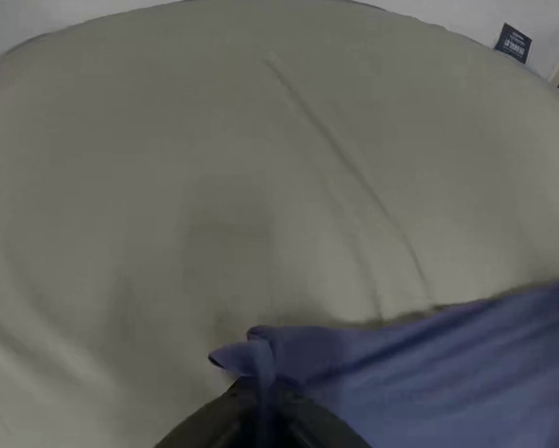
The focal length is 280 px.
the spot at <127, 71> distance from viewpoint:
27 centimeters
dist the spot at <334, 235> to the spot at <42, 302>:
18 centimeters
measured distance the spot at <302, 224> to the spot at <127, 71>:
28 centimeters
